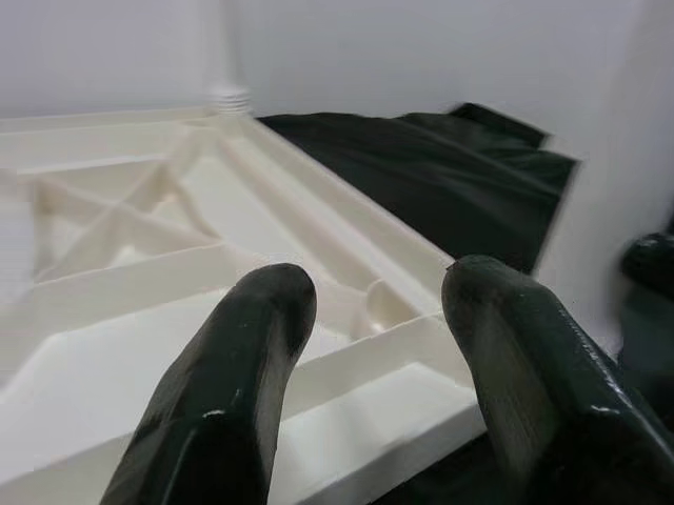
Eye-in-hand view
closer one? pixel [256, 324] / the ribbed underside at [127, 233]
pixel [256, 324]
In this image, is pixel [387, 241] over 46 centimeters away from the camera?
no
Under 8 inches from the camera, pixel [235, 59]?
no
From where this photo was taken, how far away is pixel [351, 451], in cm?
16.9 centimeters
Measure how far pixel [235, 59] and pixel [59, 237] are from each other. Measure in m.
0.299 meters
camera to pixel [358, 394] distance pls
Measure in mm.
194 millimeters
